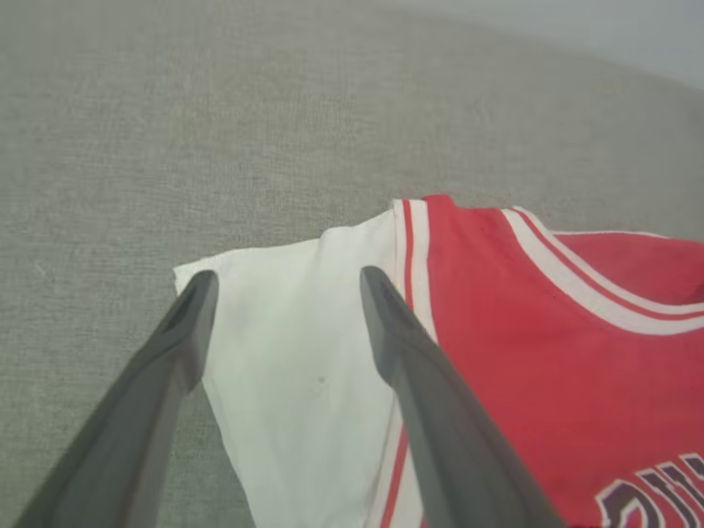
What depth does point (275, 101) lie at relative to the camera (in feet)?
0.73

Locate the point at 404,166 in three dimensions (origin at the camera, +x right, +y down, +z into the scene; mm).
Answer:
(32, -62, 230)

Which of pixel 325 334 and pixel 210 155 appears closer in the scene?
pixel 325 334

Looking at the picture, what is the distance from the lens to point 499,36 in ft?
1.03

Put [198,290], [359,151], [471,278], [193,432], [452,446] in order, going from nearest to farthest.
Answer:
[452,446], [198,290], [193,432], [471,278], [359,151]

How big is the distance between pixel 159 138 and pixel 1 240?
0.308 ft

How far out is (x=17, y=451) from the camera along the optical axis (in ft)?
0.42

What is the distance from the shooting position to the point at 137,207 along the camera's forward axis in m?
0.17

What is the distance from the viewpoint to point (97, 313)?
0.498 feet

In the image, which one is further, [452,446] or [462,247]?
[462,247]

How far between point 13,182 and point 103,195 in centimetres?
4.7

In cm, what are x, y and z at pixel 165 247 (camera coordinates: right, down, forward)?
(-9.4, -0.8, 17.0)

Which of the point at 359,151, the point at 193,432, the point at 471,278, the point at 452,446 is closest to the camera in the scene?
the point at 452,446

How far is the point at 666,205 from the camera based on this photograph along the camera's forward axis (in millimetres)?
292

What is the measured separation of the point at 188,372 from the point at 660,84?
507 mm

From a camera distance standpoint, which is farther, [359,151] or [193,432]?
[359,151]

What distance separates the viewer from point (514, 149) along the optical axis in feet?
0.86

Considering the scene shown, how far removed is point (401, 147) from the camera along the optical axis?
0.772 feet

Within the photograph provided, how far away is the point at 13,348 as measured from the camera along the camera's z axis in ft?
0.45

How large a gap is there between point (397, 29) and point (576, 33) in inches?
12.96

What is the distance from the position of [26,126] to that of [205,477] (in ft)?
0.68

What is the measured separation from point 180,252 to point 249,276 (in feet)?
0.13

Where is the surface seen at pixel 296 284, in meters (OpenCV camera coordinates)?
(-0.027, 0.010, 0.172)
